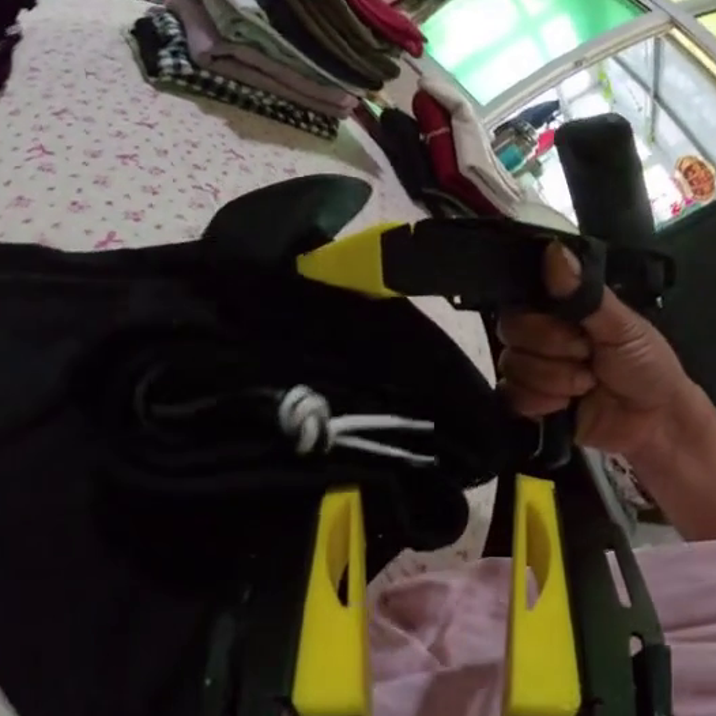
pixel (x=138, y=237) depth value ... 34 cm.
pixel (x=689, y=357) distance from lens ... 98 cm.
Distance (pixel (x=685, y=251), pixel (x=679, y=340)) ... 35 cm.
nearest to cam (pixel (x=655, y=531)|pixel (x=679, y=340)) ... Pixel (x=655, y=531).
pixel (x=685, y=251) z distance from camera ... 106 cm.
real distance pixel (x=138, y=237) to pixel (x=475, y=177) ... 82 cm.
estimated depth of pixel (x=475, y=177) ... 91 cm.
